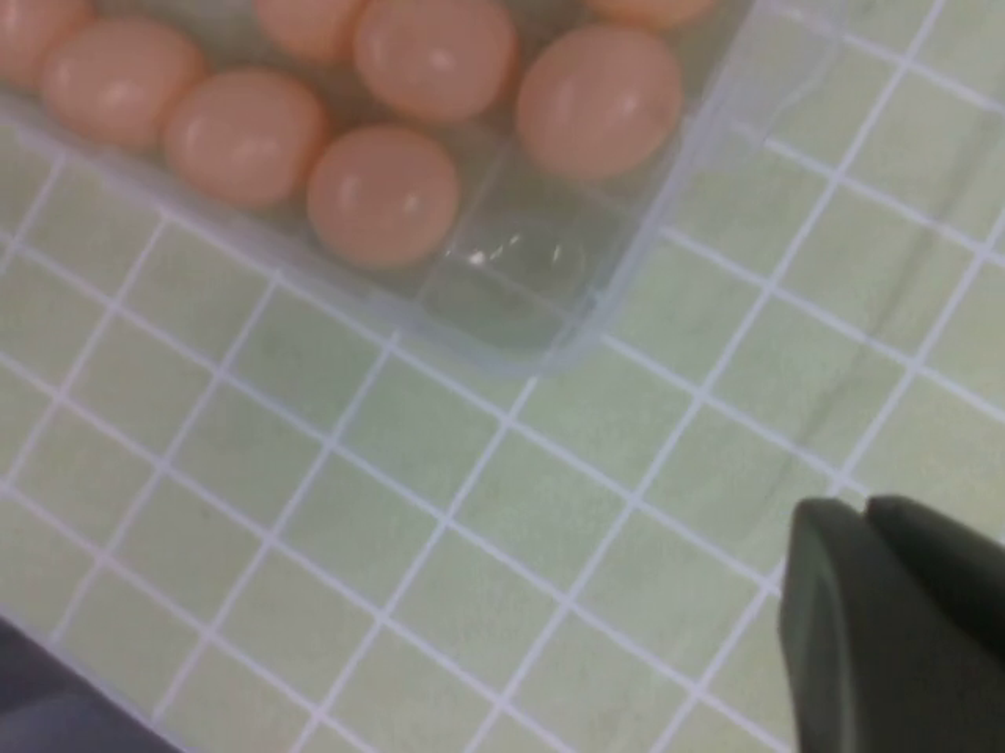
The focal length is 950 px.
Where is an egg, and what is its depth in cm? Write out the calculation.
Pixel: (602, 94)
Opposite edges: (518, 101), (682, 101)
Apparent size = 682 - 518 = 164 px
Actual size ≈ 4.8 cm
Depth = focal length × actual size / apparent size = 950 × 4.8 / 164 = 27.8 cm
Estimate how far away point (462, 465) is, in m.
0.314
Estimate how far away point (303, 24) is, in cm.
29.2
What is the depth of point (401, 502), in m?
0.318
